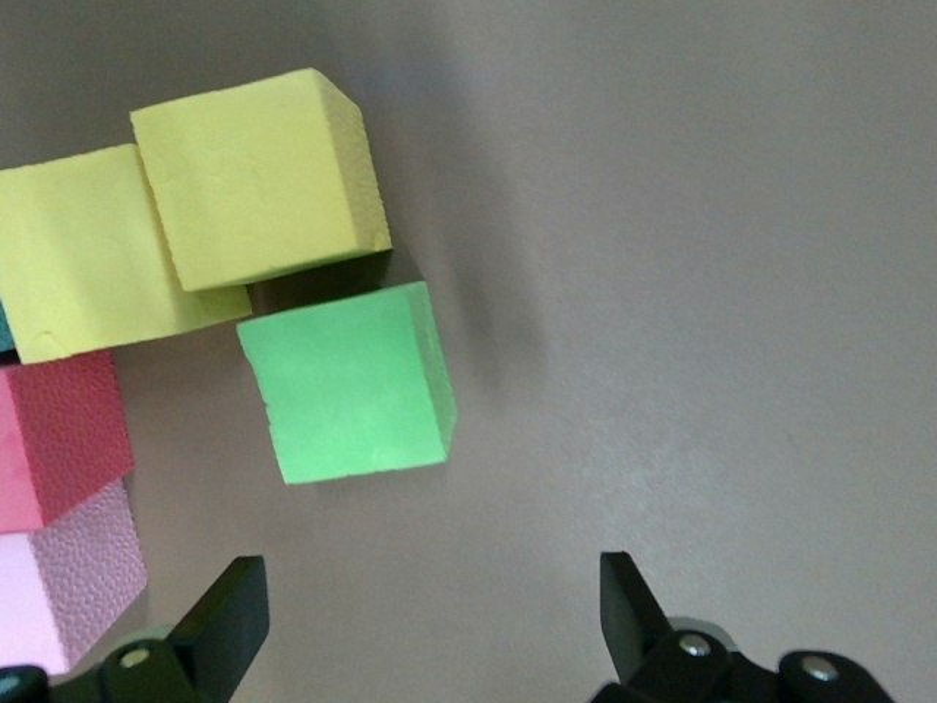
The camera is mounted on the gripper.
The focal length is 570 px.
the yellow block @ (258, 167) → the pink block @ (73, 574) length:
178 mm
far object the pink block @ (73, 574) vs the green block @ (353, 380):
the pink block
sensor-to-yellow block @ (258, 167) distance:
182 mm
